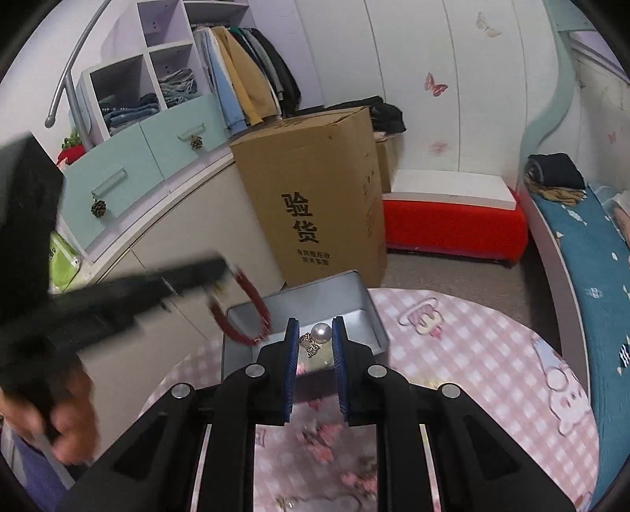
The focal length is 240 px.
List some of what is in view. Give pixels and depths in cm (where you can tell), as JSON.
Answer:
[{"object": "red bracelet", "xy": [244, 311]}, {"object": "tin", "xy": [370, 315]}, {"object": "pink checked cloth", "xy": [473, 355], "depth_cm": 20.2}, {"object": "teal sheet", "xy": [603, 284]}, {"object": "red ottoman", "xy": [453, 229], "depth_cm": 104.3}, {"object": "gold bow", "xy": [312, 351]}]

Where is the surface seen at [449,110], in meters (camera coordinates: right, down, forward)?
(0.697, -0.802, 0.948)

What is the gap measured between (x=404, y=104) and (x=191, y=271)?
1357 mm

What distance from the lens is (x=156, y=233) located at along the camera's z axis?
2.032 ft

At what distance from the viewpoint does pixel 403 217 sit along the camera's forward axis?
1125mm

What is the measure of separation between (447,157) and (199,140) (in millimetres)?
1243

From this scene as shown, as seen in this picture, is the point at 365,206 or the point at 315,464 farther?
the point at 365,206

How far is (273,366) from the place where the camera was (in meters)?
0.09

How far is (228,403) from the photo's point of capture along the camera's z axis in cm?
6.4

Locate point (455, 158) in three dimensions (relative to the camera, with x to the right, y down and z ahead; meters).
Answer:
(0.787, -0.592, 1.115)

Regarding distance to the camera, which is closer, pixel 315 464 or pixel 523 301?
pixel 315 464

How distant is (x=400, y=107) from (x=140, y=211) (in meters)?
1.30

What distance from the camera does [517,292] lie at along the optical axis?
3.030 feet

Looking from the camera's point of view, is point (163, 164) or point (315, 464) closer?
point (315, 464)

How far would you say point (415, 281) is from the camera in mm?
1183

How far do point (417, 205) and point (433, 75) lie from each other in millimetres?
721

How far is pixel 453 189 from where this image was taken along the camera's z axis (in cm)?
101.9

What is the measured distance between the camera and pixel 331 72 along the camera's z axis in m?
1.03
